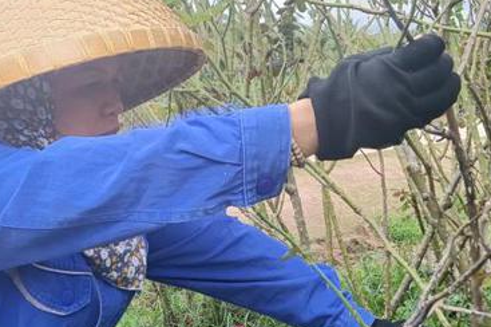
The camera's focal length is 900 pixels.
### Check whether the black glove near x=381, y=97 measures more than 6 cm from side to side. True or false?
True.

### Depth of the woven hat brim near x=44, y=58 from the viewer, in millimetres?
Approximately 1138 mm.

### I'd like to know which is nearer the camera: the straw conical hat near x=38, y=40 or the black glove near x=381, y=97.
The black glove.

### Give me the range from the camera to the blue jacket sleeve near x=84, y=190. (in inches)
Approximately 39.5 in.

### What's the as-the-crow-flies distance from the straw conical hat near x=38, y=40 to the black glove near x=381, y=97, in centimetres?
Approximately 45.0 cm.

